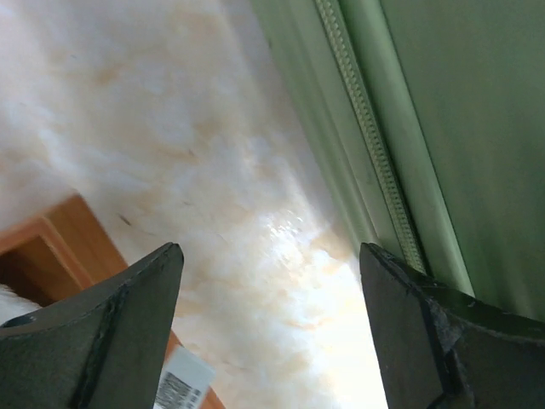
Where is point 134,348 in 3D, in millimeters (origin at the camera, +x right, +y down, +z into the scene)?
(-37, 38, 97)

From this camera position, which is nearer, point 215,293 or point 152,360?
point 152,360

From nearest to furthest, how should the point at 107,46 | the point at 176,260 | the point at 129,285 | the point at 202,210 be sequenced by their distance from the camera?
the point at 129,285
the point at 176,260
the point at 107,46
the point at 202,210

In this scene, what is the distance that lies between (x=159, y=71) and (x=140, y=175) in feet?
0.193

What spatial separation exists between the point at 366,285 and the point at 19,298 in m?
0.167

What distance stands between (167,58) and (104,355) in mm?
166

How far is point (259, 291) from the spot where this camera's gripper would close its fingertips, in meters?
0.102

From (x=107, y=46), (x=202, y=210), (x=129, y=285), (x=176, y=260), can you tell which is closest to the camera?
(x=129, y=285)

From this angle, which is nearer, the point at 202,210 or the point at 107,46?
the point at 107,46

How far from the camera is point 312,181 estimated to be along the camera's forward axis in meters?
0.231

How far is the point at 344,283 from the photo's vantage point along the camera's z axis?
0.253m

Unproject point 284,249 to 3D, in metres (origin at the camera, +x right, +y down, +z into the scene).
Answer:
(0.008, 0.029, 0.239)

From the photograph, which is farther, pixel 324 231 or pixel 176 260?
pixel 324 231

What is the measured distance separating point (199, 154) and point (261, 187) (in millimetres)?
42

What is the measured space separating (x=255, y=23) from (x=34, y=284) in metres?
0.195

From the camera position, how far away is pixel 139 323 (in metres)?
0.100

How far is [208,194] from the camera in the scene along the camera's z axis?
222mm

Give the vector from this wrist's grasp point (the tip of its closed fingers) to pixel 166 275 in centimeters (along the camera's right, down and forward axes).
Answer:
(-3.5, 0.5, -2.4)

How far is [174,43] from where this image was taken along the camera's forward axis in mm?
198

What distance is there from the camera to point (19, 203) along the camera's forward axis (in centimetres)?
20.4

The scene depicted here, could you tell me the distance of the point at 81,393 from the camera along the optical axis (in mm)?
70

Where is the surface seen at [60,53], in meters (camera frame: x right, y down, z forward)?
(-0.111, -0.079, 0.189)

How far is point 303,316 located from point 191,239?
0.094 meters

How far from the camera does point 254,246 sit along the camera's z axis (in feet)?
0.771

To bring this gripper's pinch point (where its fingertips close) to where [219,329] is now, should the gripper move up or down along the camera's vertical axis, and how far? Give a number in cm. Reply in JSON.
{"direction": "down", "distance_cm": 6.4}

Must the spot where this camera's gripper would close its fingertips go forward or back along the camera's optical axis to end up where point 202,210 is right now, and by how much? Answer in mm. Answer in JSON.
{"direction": "forward", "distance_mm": 74}

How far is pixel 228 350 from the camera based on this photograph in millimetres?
250
